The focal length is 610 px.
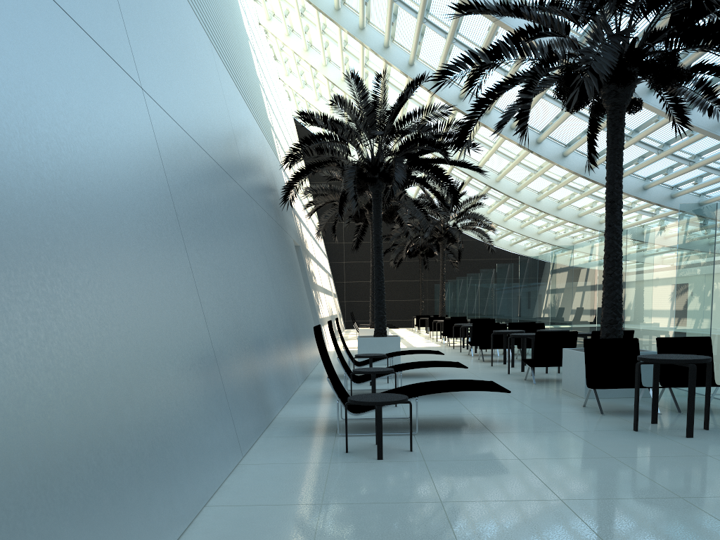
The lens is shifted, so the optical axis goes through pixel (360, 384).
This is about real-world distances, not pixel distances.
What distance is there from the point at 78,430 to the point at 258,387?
4273mm

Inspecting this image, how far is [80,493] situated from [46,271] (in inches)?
40.7

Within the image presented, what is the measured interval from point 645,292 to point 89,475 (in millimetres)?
9987

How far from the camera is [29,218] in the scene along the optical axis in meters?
2.78

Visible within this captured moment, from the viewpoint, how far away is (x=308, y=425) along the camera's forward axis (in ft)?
23.3

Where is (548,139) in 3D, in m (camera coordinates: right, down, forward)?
(6.09, -7.92, 19.86)

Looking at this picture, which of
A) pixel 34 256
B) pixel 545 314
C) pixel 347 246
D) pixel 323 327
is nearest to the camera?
pixel 34 256

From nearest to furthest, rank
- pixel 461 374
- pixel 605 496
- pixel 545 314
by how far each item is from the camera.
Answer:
pixel 605 496 → pixel 461 374 → pixel 545 314

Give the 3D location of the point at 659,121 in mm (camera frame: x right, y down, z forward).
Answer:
(7444, -6539, 15253)

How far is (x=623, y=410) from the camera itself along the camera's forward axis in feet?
25.1

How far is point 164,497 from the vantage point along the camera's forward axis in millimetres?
3541

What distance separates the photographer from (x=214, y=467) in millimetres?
4642

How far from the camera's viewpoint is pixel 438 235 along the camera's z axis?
27.3 metres

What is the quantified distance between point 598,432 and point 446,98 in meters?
16.5

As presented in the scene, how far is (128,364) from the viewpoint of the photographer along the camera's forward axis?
3.49m

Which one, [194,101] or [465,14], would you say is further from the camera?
[465,14]

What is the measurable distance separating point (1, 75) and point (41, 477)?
1892 mm

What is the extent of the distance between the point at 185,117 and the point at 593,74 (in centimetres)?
465

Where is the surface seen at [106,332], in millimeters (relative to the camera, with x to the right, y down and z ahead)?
(-1366, -279, 3304)

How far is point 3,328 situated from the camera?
2374 mm

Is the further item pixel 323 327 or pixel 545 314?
pixel 323 327

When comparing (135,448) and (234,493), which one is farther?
(234,493)

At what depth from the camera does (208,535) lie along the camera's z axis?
3.67 meters
